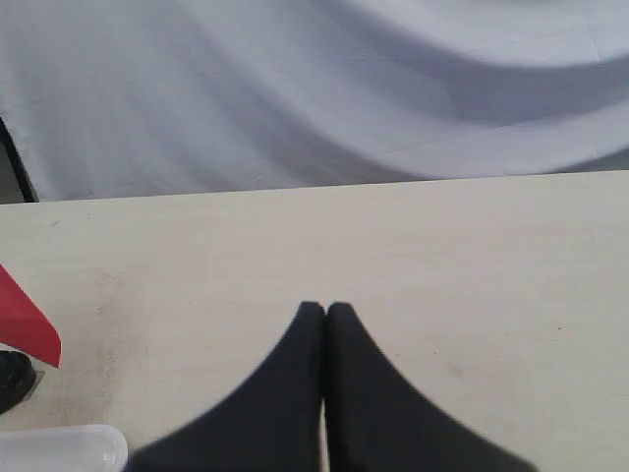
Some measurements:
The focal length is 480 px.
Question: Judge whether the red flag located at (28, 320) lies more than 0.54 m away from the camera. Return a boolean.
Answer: False

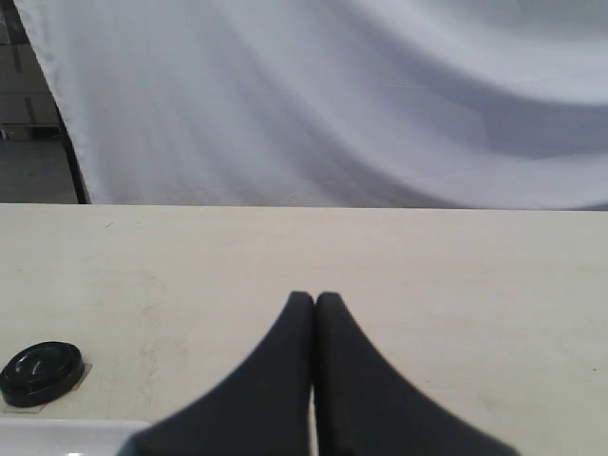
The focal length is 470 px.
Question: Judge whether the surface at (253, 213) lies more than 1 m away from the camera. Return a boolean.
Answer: False

